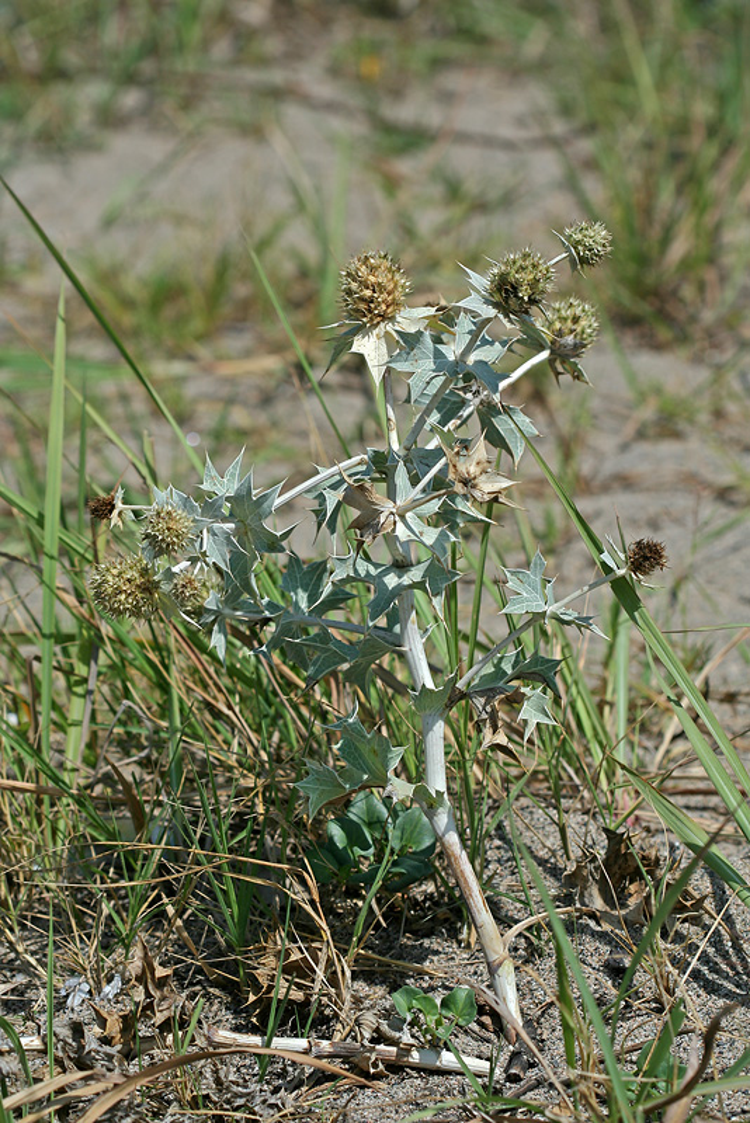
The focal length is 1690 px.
* **the fallen stick at (x=358, y=1052) size along longest axis:** 13.5 cm
* **the green grass blade at (x=54, y=525) length estimate:** 26.0 cm
* **the thick plant stem at (x=440, y=775) max extent:** 31.4 cm
* **Distance (the withered leaf at (x=627, y=885), the green grass blade at (x=54, y=525)):** 36.5 cm
* **the withered leaf at (x=627, y=885) breadth:** 4.3 cm
